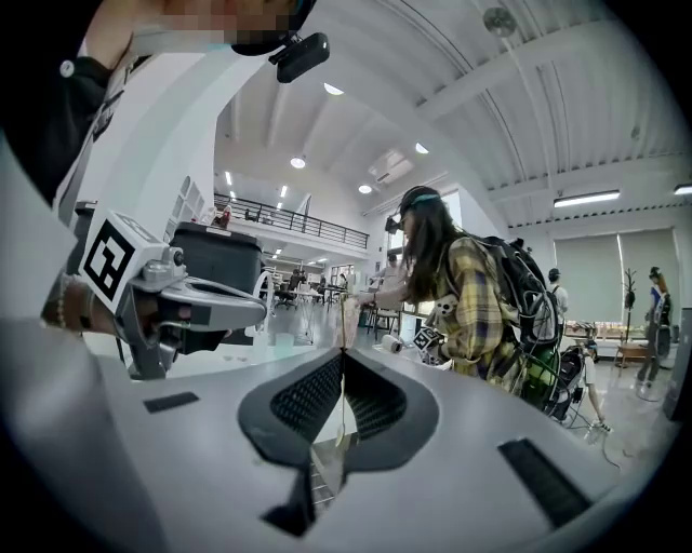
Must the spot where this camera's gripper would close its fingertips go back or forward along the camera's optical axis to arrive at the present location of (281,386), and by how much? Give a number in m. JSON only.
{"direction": "back", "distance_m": 0.046}

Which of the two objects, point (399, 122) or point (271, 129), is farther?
point (271, 129)

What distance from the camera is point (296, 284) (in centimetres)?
451.3

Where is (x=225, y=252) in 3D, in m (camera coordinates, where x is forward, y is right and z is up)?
(0.770, -0.651, 0.103)

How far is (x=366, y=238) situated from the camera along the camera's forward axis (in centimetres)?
719.8

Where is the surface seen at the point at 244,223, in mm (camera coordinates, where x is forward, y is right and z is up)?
(5395, -3730, 1794)

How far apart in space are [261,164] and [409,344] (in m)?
6.844

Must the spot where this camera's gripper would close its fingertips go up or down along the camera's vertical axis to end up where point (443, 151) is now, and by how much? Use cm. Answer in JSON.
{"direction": "up", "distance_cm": 140.9}

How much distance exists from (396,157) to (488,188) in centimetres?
349.0

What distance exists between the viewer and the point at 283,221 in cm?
609.8

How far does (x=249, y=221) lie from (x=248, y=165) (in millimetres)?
2086

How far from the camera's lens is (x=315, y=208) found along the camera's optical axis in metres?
6.239

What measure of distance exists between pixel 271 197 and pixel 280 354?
22.261 feet

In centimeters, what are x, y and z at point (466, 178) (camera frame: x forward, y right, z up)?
(175.3, 166.3, 126.8)

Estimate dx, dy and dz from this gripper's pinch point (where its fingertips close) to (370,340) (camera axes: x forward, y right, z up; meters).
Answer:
(2.405, 0.416, -1.080)

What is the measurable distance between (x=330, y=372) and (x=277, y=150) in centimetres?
698.3

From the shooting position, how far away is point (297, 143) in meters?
4.657

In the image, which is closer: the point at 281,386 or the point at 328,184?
the point at 281,386

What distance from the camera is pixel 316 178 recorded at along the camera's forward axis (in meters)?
5.946

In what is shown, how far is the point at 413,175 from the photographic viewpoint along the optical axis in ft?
16.444

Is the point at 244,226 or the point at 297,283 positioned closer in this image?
the point at 297,283

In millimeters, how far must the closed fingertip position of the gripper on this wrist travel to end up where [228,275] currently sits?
917

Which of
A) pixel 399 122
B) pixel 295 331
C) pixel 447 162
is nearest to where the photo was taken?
pixel 399 122

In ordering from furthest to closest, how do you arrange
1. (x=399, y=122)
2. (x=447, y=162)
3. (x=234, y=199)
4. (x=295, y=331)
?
(x=234, y=199) > (x=295, y=331) > (x=447, y=162) > (x=399, y=122)

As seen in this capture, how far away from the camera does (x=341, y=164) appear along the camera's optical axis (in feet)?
17.692

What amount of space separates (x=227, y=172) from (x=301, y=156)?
2.793 m

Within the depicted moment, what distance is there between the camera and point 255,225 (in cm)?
554.1
